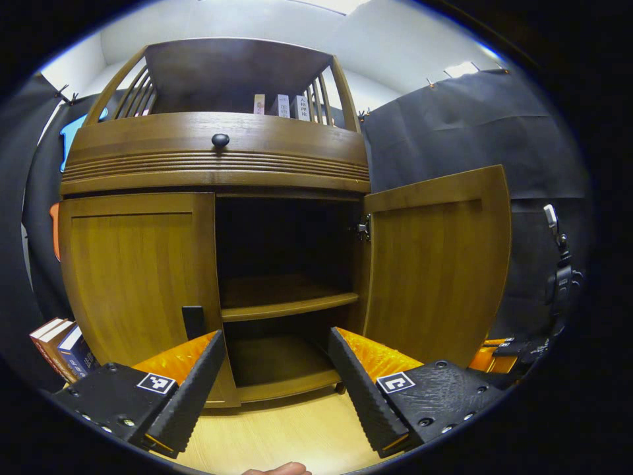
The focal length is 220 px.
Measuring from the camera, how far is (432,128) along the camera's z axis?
0.699m

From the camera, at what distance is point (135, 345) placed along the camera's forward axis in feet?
0.666

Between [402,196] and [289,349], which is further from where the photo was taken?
[289,349]

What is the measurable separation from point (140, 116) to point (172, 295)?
331 mm

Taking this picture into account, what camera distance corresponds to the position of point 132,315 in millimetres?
205

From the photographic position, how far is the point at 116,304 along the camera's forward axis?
0.620ft

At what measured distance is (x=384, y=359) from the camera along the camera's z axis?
0.099 metres

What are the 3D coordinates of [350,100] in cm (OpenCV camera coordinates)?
(10.1, -38.1, 41.6)

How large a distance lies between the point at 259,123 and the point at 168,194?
0.193m

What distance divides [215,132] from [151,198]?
0.146 m

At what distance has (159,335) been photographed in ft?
0.750

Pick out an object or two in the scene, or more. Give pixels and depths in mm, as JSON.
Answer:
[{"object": "shelf", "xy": [285, 301], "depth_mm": 349}, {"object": "top rack", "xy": [277, 103], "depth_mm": 537}, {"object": "round knob", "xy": [220, 139], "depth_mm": 246}]

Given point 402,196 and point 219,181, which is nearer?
point 219,181

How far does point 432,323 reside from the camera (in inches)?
9.92

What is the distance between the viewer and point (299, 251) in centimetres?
64.0

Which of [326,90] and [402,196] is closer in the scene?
[402,196]

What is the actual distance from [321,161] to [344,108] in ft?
0.795

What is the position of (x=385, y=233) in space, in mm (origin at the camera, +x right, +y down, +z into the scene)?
(119, -8, 351)
